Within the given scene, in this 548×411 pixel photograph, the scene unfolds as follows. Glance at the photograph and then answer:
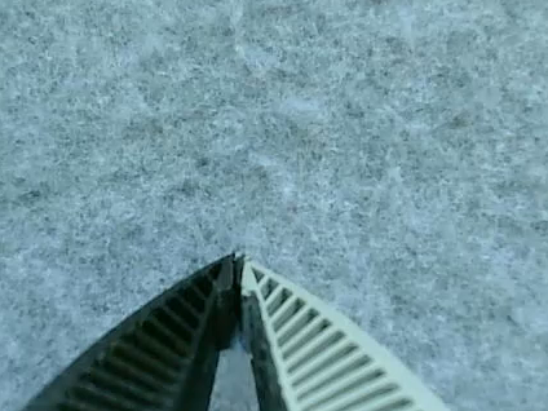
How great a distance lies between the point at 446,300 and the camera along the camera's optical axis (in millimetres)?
132

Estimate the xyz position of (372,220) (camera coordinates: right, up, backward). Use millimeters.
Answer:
(23, -3, -134)

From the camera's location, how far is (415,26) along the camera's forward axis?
136 millimetres

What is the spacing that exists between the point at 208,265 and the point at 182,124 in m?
0.035

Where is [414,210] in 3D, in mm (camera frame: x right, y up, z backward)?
(32, -1, -134)

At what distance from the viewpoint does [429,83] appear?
0.444 feet

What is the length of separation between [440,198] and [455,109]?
0.069 ft

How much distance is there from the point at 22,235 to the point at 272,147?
6.3cm

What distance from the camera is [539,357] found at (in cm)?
13.1

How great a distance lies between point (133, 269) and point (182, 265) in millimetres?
12

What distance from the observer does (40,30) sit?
0.141m

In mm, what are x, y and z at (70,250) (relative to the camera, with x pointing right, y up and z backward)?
(-48, -11, -139)

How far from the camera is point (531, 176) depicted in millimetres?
133

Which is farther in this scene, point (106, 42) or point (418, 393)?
point (106, 42)

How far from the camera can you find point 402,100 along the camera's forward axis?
0.444ft

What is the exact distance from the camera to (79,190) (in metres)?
0.139

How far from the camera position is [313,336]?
0.099 m

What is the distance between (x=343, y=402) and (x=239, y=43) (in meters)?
0.088

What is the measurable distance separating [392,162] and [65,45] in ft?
0.274
